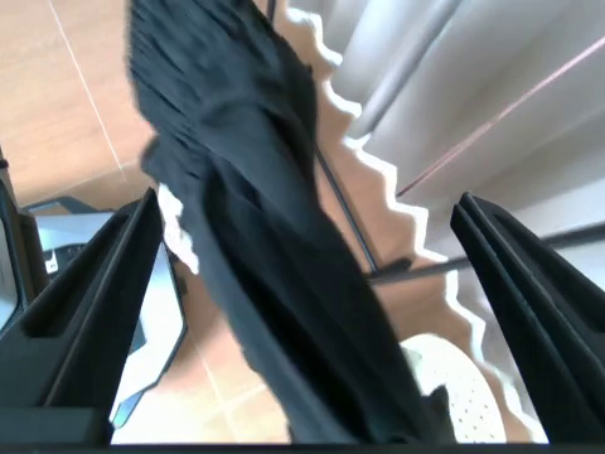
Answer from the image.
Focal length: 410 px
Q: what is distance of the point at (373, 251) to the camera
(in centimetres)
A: 126.5 cm.
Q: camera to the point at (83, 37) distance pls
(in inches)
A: 49.9 in.
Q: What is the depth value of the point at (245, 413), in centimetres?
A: 121.5 cm.
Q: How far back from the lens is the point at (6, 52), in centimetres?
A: 120.3 cm.
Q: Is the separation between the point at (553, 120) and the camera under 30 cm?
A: No.
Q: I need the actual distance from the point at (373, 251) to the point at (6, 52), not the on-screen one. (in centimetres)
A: 130.1 cm.
